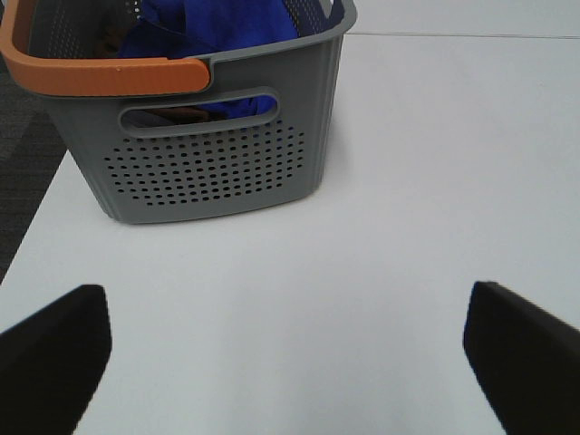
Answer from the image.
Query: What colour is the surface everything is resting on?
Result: White
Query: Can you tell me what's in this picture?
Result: A grey plastic basket with an orange handle and blue fabric inside sits on a white surface, with two dark gripper fingers at the lower corners.
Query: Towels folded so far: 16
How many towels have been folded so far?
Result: So far, 16 towels have been folded.
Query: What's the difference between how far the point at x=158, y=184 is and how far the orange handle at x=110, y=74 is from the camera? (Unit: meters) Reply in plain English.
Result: The depth of the point at x=158, y=184 exceeds that of the orange handle at x=110, y=74 by 0.102 m.
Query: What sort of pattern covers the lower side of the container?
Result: Rows of small holes
